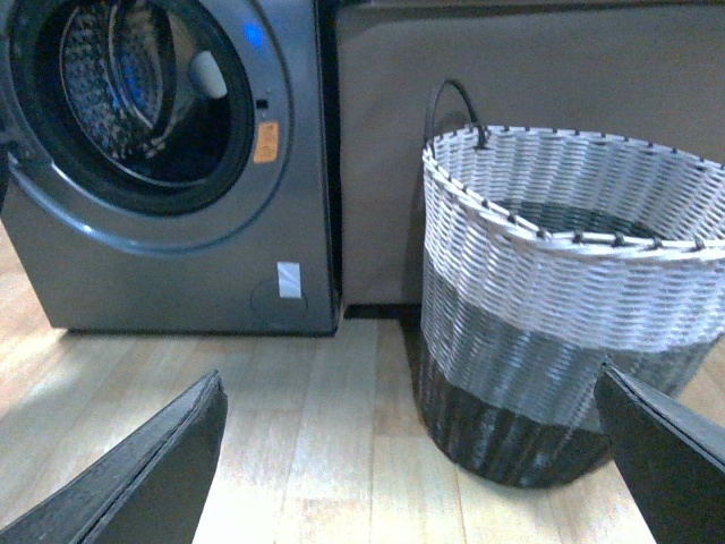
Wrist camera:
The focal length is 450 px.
the spot at <401, 389> observed depth = 841mm
measured depth of the spot at <121, 517> = 67mm
the spot at <458, 435> or the spot at <76, 501> in front = The spot at <76, 501>
Euclidean the spot at <76, 501>–the spot at <20, 96> = 849mm
